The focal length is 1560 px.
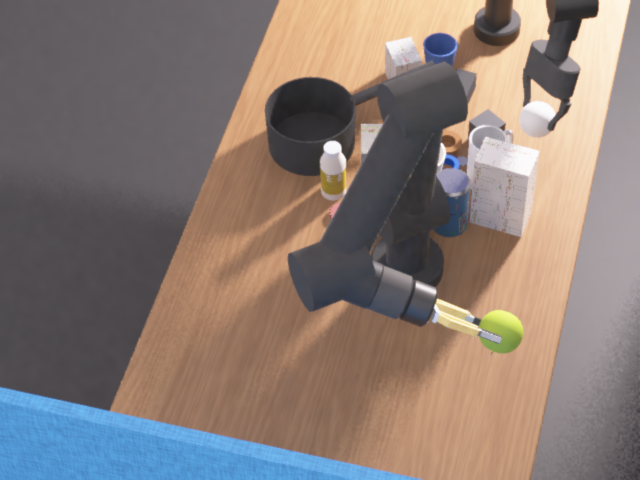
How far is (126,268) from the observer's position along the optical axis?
363.5cm

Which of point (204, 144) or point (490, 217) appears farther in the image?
point (204, 144)

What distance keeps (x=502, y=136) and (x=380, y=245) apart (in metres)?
0.305

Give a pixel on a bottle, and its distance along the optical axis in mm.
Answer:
[333, 172], 2817 mm

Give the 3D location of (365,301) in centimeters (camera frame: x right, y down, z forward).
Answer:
(7.0, 9.5, 240.0)

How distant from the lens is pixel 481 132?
2.840 m

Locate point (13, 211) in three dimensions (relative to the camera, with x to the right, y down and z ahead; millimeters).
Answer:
(-740, -69, 3754)

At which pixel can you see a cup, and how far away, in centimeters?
[440, 48], 305.3 centimeters

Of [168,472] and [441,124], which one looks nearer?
[168,472]

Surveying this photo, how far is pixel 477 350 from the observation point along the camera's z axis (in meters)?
2.658

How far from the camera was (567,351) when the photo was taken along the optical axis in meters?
3.457

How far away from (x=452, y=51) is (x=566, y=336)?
0.812m

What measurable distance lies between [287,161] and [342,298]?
56.0 cm

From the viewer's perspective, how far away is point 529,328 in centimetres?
268.4

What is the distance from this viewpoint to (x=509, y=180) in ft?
8.885

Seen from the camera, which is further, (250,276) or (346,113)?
(346,113)

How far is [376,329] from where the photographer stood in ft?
8.829

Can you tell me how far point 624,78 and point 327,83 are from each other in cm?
129.4

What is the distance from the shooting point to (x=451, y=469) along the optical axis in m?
2.513
